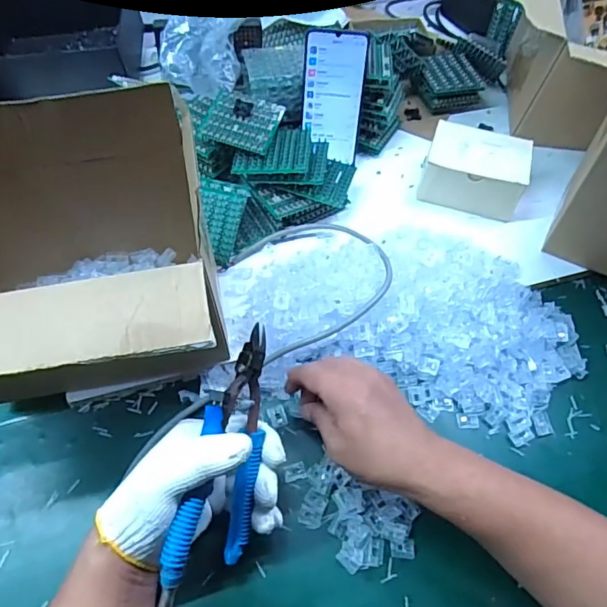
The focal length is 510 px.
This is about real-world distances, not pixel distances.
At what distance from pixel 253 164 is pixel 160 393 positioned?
0.274 m

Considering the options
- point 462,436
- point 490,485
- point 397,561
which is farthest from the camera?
point 462,436

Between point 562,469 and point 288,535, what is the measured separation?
0.272 meters

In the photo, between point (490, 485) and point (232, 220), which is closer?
point (490, 485)

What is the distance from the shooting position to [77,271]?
513 mm

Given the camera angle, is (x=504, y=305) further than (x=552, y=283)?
No

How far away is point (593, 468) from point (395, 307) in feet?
0.809

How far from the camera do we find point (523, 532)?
1.204 ft

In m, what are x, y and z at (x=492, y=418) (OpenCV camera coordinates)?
(0.190, 0.116, 0.508)

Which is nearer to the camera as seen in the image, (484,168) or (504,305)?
(504,305)

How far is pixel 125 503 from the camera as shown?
374 millimetres

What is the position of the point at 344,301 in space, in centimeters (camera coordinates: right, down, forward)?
(4.2, -0.2, 52.2)

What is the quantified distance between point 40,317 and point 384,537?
0.334 m

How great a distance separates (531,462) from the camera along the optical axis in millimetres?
492

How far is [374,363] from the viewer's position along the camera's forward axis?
0.525 metres

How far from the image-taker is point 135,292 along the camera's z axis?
359 millimetres

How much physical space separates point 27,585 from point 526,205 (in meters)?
0.689

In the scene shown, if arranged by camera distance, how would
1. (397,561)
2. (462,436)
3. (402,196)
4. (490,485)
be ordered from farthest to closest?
(402,196) > (462,436) > (397,561) > (490,485)

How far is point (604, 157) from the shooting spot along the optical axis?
49.3cm

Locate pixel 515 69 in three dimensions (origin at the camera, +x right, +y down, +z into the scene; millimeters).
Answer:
(309, -341, 736)

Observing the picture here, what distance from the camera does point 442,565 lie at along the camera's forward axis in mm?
438

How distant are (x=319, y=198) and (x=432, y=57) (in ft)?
1.115

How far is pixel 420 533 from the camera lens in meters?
0.449
